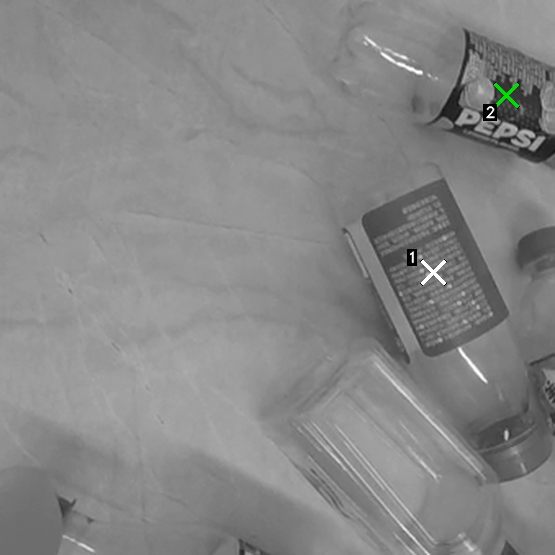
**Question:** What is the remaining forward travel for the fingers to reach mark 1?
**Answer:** Roughly 0.197 meters.

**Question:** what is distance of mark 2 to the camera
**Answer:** Roughly 0.349 meters.

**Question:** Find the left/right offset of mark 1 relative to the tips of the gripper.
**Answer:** 0.027 meters to the right.

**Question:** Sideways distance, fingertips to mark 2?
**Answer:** 0.072 meters to the right.

